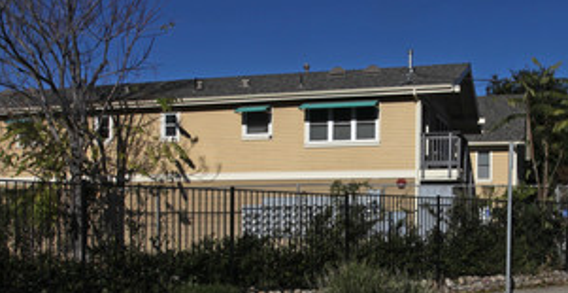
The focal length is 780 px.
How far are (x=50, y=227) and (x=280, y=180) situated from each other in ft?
36.8

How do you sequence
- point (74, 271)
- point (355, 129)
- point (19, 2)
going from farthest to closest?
point (355, 129) > point (19, 2) > point (74, 271)

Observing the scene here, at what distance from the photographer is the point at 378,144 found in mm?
21593

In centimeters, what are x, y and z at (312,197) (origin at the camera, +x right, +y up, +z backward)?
(59, -104, -1583)

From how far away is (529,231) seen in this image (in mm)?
18533

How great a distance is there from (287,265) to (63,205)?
3900mm

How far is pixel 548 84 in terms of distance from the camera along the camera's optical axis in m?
23.3

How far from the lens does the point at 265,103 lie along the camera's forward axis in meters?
22.6

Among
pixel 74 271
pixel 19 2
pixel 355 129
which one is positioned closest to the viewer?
pixel 74 271

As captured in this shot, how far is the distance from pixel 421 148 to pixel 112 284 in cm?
1187

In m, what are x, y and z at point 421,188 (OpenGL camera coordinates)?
(3.83, -1.15, -21.26)

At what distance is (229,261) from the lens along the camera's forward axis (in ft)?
43.0

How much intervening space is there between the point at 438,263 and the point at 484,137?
1727 centimetres

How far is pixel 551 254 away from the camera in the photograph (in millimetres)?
19146

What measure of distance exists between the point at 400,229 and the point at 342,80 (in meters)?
8.09

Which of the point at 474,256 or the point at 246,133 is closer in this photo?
the point at 474,256

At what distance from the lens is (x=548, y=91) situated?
75.8 feet

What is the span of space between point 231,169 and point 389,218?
8414mm

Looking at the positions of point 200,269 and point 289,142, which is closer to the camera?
point 200,269

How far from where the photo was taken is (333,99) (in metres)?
21.7

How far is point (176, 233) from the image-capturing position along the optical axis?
13.0m

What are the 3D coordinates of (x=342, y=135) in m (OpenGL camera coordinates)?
(1.69, 0.32, -22.19)

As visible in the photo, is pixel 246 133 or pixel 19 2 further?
pixel 246 133
